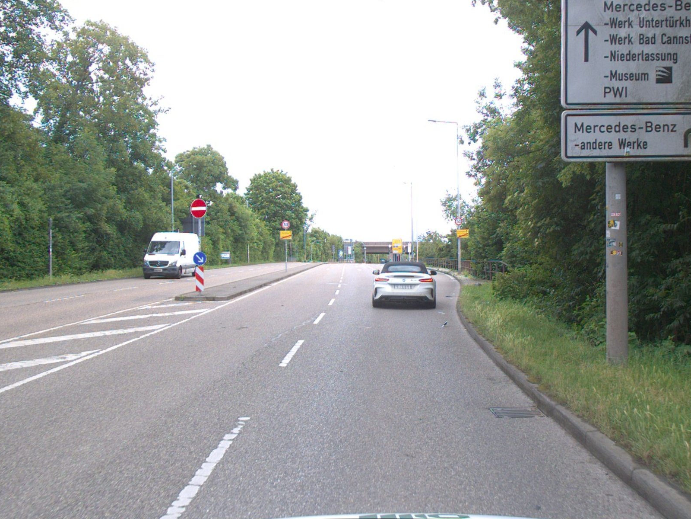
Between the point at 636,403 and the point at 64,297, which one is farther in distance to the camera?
the point at 64,297

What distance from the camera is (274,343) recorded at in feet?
37.6

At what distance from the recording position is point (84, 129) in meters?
36.7

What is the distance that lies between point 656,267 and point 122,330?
9.91 metres

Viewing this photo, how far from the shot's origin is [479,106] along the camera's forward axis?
103ft

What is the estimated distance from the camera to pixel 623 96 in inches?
333

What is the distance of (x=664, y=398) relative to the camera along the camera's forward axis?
6.15 metres

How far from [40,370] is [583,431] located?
6475mm

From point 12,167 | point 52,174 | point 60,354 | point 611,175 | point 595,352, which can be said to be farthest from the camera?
point 52,174

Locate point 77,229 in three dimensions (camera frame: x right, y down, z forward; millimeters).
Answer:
(-13157, -1390, 34951)

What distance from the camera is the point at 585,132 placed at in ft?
27.9

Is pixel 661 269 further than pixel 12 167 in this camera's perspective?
No

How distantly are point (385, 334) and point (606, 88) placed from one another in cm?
585

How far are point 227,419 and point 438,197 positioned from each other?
5893 cm

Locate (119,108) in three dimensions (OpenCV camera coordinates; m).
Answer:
(-13.54, -8.61, 42.50)

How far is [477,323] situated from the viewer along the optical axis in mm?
13417

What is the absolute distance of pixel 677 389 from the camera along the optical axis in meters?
6.38

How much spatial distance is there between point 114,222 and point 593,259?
33.0 metres

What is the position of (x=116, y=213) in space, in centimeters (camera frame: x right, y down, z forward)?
(-1339, -254, 4158)

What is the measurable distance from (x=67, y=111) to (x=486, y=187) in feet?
93.6

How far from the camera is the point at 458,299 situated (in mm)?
21283

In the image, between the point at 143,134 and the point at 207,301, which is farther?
the point at 143,134

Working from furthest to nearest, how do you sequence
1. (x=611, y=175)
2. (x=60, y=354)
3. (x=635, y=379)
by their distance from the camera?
(x=611, y=175) → (x=60, y=354) → (x=635, y=379)
